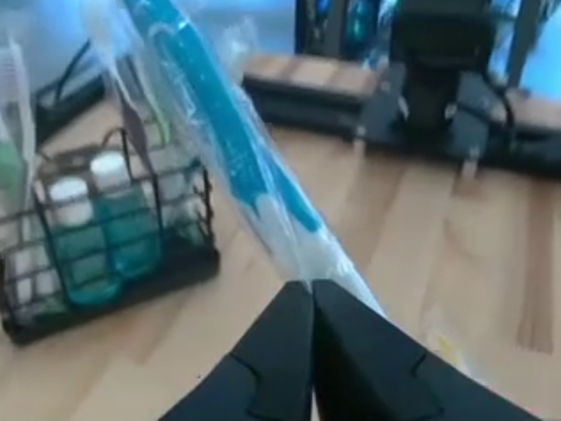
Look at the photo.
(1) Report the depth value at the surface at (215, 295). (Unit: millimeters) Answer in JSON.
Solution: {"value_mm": 420}
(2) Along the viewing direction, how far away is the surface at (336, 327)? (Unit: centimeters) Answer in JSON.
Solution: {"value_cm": 8.5}
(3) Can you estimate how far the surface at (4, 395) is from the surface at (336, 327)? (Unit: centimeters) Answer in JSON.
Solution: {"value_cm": 33.4}
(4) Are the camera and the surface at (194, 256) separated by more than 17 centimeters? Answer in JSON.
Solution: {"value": true}
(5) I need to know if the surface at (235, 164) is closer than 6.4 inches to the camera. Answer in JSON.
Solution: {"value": true}
